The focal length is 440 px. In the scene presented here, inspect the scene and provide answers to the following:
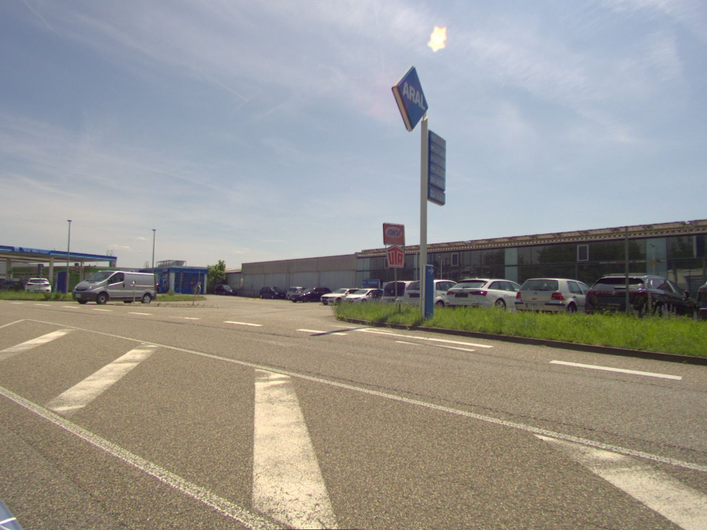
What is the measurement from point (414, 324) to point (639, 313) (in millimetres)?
5339

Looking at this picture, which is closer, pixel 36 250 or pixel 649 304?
pixel 649 304

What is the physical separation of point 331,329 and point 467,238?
26172 mm

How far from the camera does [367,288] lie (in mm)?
37265

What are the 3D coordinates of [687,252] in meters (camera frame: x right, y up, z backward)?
(17.25, 0.62, -24.23)

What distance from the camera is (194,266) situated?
62.3m

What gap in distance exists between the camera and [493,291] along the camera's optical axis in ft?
51.8

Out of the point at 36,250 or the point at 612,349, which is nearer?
the point at 612,349

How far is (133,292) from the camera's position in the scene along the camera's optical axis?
76.8 ft

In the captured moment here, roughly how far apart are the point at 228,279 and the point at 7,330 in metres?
55.6

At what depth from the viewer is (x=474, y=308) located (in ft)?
43.0

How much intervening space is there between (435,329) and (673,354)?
4.49m

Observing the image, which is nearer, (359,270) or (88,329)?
(88,329)

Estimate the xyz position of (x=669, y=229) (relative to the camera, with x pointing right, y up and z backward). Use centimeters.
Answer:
(1660, 180, -2462)

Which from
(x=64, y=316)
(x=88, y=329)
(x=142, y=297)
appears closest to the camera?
(x=88, y=329)

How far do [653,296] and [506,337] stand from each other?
5.01 metres

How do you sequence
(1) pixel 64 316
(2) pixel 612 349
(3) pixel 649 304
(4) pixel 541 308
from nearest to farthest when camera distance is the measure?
(2) pixel 612 349 → (3) pixel 649 304 → (4) pixel 541 308 → (1) pixel 64 316

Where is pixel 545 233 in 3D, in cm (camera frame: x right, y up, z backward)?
(1290, 208, -3090)

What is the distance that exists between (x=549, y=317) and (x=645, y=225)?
798 inches

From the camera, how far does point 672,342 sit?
789 cm

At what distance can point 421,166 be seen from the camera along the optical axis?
14.8 m

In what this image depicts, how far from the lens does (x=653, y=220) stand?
25841 millimetres

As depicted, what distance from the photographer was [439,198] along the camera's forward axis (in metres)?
15.6
